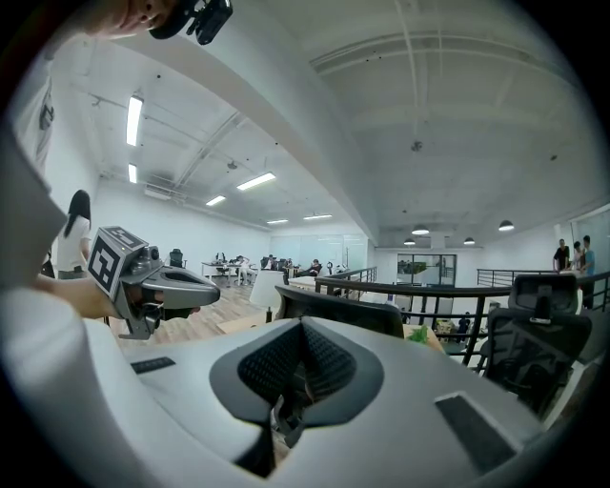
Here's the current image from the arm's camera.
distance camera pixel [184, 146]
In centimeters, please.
Close to 223.0 centimeters.
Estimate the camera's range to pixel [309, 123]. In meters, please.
1.085 meters or so.
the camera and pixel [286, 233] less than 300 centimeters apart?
no
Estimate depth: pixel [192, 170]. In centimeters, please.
Pixel [192, 170] sits about 314.0 centimeters away.
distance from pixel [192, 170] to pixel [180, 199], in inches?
The distance is about 66.7 inches.
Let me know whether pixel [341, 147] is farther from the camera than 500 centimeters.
no
